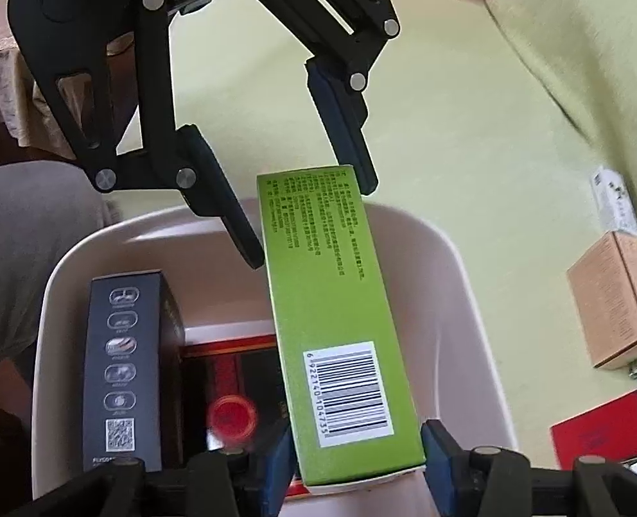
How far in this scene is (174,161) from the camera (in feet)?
0.498

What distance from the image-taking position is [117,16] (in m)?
0.127

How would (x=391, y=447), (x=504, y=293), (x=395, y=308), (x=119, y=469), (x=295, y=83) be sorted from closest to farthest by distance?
(x=119, y=469)
(x=391, y=447)
(x=395, y=308)
(x=504, y=293)
(x=295, y=83)

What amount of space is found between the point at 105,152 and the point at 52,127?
0.620 metres

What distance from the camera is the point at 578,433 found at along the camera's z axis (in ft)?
0.980

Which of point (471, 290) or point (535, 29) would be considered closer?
point (471, 290)

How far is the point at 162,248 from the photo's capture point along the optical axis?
267 millimetres

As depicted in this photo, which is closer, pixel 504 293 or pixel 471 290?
pixel 471 290

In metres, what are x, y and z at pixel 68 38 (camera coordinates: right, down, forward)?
(-0.077, -0.069, 0.122)

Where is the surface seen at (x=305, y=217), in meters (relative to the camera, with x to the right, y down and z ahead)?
(-0.005, -0.014, 0.168)

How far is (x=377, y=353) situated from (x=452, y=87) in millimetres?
537

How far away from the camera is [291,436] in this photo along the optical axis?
0.423 ft

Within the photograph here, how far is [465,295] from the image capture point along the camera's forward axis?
24.6 cm

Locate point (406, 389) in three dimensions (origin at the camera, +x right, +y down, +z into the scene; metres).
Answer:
(0.026, 0.039, 0.136)

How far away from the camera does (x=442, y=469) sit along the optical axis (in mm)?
103

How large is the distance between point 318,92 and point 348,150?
2.6 cm

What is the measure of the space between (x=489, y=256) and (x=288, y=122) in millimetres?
246

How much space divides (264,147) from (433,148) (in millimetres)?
184

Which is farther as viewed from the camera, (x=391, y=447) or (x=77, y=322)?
(x=77, y=322)

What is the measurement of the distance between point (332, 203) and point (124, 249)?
0.473 feet

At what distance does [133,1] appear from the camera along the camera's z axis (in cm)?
13.0

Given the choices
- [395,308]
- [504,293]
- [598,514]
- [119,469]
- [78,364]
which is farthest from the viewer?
[504,293]

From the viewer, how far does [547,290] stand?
41.6 cm
